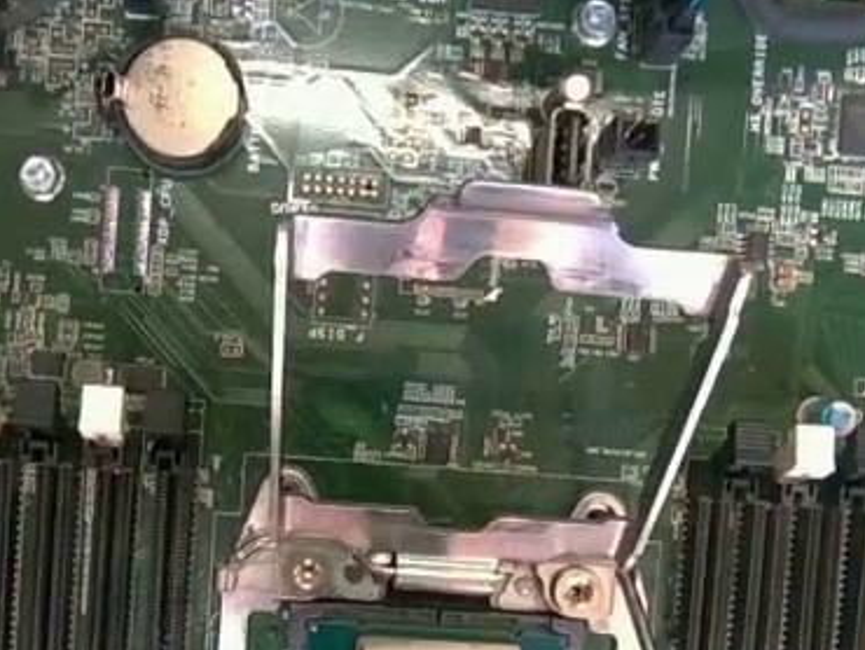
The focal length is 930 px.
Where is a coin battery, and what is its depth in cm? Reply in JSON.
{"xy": [176, 92], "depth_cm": 15.6}
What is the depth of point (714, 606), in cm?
16.5
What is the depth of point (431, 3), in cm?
16.3
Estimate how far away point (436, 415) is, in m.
0.165
